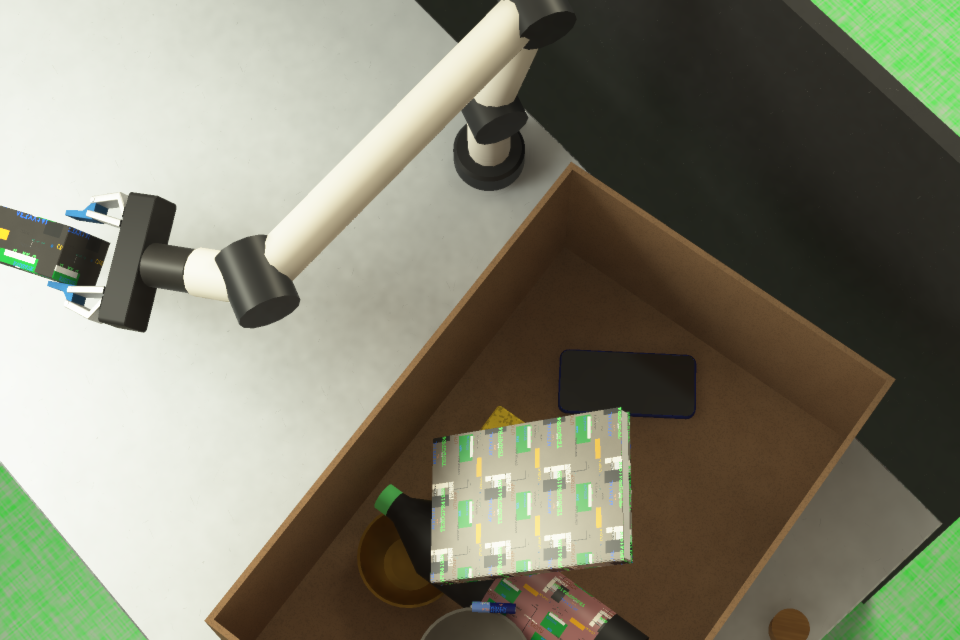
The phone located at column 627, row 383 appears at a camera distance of 1.98 meters.
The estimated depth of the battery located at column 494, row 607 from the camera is 1.75 meters.
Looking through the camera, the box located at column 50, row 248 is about 1.79 meters away.
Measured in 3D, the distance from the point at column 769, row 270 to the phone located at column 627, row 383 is 0.31 meters.
